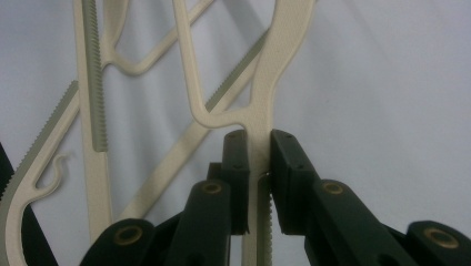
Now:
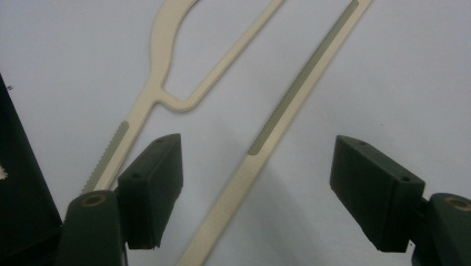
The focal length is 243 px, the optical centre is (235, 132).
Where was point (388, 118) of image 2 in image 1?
[332, 98]
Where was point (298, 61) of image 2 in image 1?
[255, 33]
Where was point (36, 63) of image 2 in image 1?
out of view
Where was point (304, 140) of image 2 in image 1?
hidden
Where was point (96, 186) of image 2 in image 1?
[46, 140]
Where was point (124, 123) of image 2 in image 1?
[75, 82]
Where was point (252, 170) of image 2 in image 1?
[196, 136]
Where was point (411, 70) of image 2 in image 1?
[365, 53]
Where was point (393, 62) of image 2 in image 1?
[349, 43]
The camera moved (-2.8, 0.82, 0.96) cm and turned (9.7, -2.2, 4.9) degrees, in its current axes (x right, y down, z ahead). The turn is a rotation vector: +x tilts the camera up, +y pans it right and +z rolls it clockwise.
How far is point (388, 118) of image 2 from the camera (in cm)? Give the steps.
Match in image 1: (332, 98)
Lens distortion: small
Without the rotation = (332, 98) rotated by (-9.7, 2.2, -4.9) degrees = (340, 131)
Shift in x = 340 − 388 = -48 px
Pixels from centre = 340 − 235 = 105 px
Depth = (focal length × move right − pixels from centre × move ahead) / shift = (243 × (-2.8) − 105 × 0.96) / (-48) = (-680.4 − 100.8) / (-48) = -781.2 / (-48) = 16.3 cm
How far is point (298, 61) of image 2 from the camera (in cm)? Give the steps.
Match in image 1: (255, 33)
Lens distortion: small
Without the rotation = (255, 33) rotated by (-9.7, 2.2, -4.9) degrees = (257, 76)
Shift in x = 257 − 298 = -41 px
Pixels from centre = 257 − 235 = 22 px
Depth = (focal length × move right − pixels from centre × move ahead) / shift = (243 × (-2.8) − 22 × 0.96) / (-41) = (-680.4 − 21.12) / (-41) = -701.52 / (-41) = 17.1 cm
